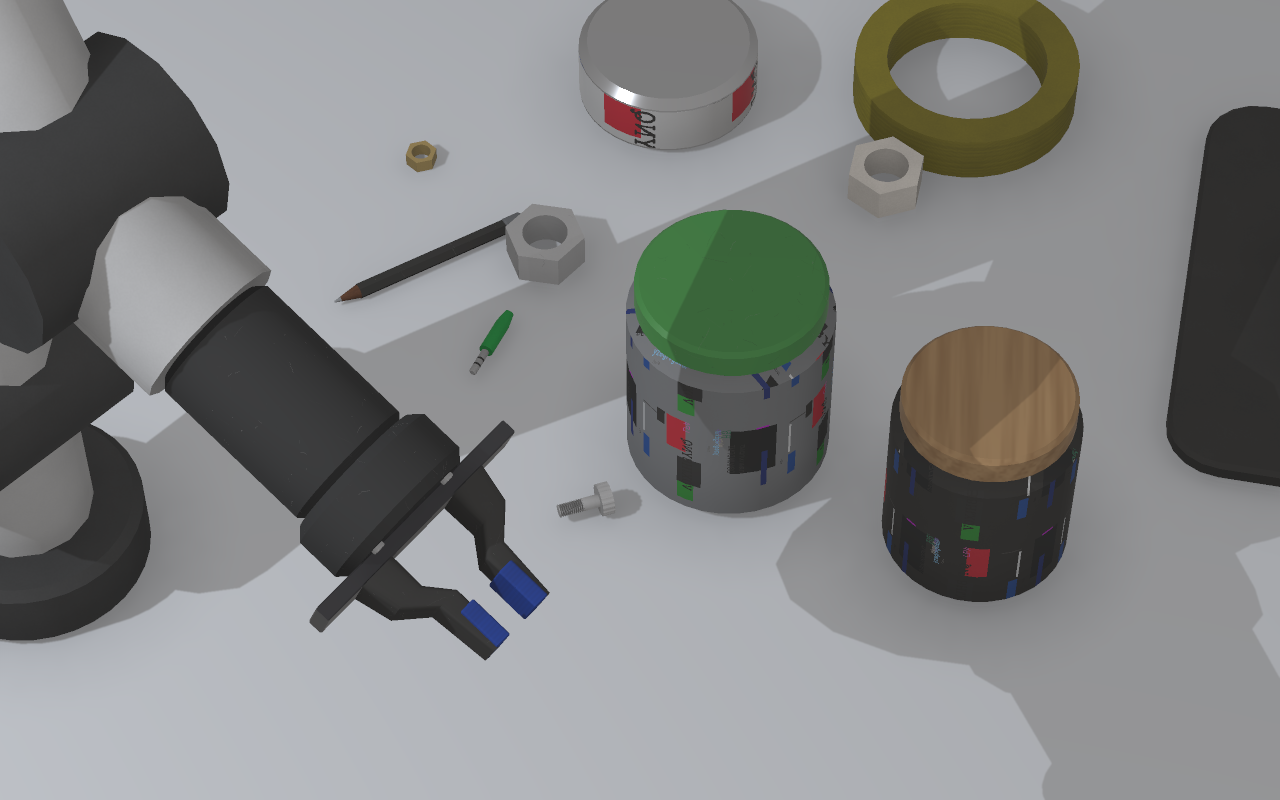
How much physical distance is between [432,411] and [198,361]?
394 mm

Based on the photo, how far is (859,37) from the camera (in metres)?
1.673

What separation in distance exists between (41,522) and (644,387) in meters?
0.258

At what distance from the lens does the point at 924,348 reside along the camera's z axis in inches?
57.39

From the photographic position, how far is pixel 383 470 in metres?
1.166

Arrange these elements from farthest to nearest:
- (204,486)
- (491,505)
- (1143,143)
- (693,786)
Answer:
(1143,143) → (204,486) → (693,786) → (491,505)

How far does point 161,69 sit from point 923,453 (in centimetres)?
39.8

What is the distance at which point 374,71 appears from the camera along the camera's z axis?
1693 millimetres

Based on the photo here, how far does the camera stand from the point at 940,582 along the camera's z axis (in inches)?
58.55

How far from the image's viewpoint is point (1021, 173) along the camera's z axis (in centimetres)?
165.1

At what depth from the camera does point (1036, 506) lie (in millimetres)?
1447

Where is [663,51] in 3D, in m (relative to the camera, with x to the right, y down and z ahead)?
(0.011, -0.164, 1.652)

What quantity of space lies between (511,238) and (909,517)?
250mm

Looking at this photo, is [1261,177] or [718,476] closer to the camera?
[718,476]

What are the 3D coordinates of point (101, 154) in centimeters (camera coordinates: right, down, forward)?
(-17.9, -8.2, 116.8)

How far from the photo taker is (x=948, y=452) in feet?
4.676
